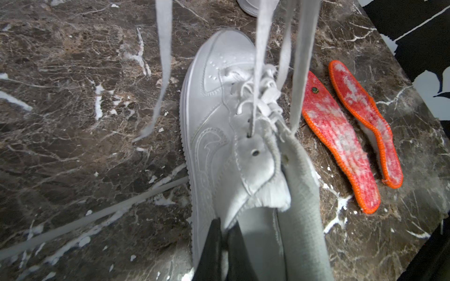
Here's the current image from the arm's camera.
Check whether the white shoe at 214,116 sits less than 3 cm away from the jaw tips. (Y/N)
N

